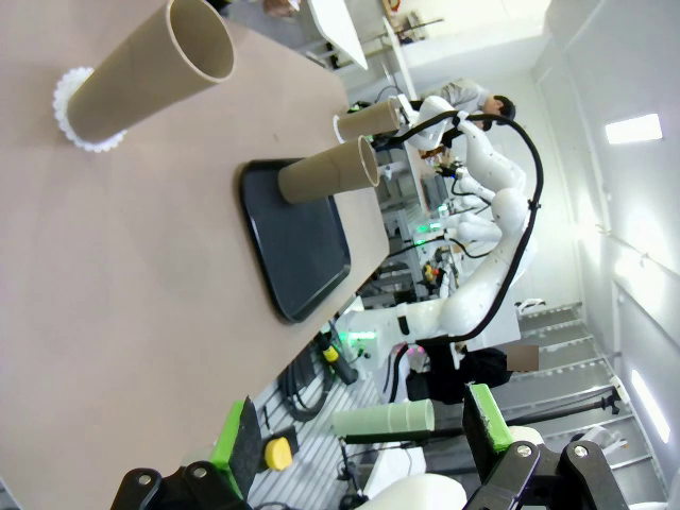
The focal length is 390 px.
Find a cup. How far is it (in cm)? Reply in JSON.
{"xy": [345, 167], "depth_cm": 59.4}
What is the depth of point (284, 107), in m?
0.738
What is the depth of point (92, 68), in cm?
31.9
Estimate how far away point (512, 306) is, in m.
2.353
